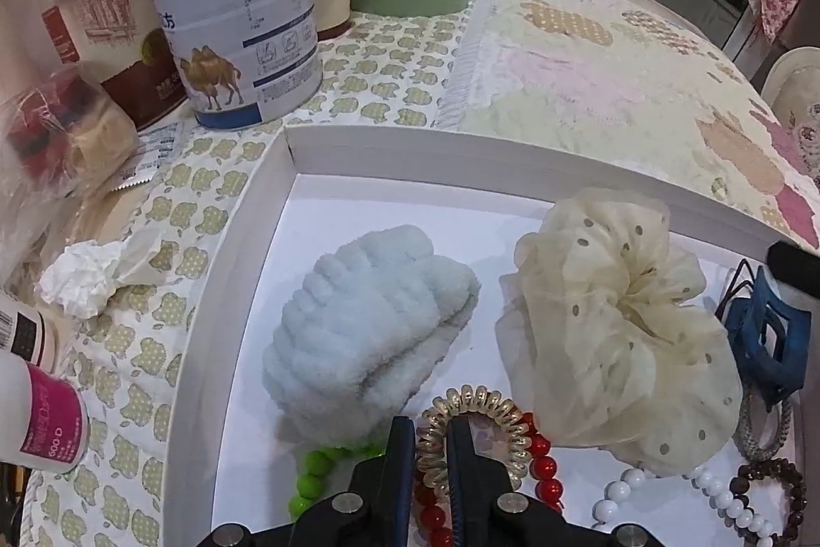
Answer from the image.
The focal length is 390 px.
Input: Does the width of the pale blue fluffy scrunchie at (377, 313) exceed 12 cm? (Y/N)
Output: N
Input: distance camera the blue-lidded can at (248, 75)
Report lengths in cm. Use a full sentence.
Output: Relative to the camera, the blue-lidded can at (248, 75) sits at a depth of 17 cm.
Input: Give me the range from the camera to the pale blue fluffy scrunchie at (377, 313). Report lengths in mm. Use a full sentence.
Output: Measured from the camera, the pale blue fluffy scrunchie at (377, 313) is 120 mm away.
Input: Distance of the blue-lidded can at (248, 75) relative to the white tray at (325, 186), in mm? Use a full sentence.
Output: The real-world distance between the white tray at (325, 186) and the blue-lidded can at (248, 75) is approximately 92 mm.
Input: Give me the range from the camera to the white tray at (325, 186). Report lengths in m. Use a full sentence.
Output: In camera coordinates, the white tray at (325, 186) has a depth of 0.19 m.
